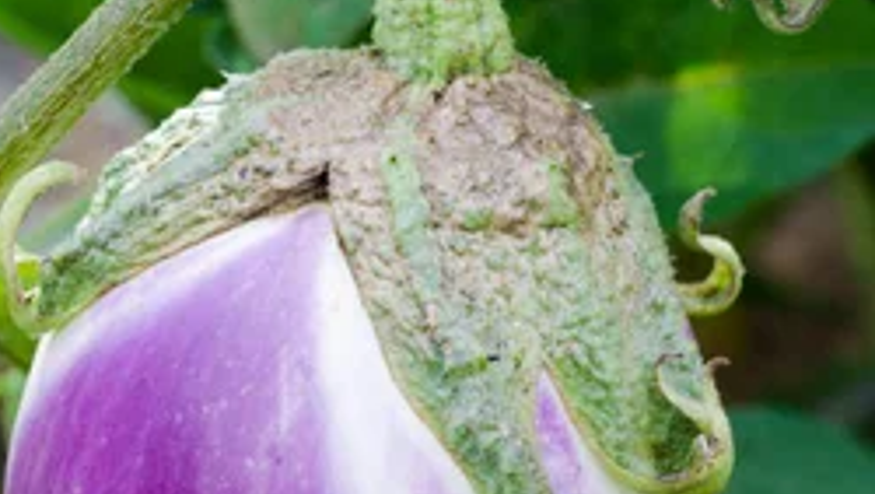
How far from the camera would you say the green sepal near x=449, y=261 is? A rough figure will do. Answer: 20 inches.
Ranking pixel x=453, y=457 and pixel x=869, y=117 by distance from the camera, which comes out farther? Answer: Pixel x=869, y=117.
Work out how far the purple and white striped eggplant near x=376, y=415 is from the camera's viewpoint. A rough figure will do. Answer: 20 inches.
Work out how far pixel x=474, y=106 is from the camera's viewpoint. A rough figure will do. Answer: 21 inches.
camera to pixel x=470, y=180 distance pls
A rough figure will do. Answer: 21 inches.
How far does the green sepal near x=449, y=261 sit from pixel x=453, y=457? A rough figure will do. Answer: 1 inch.
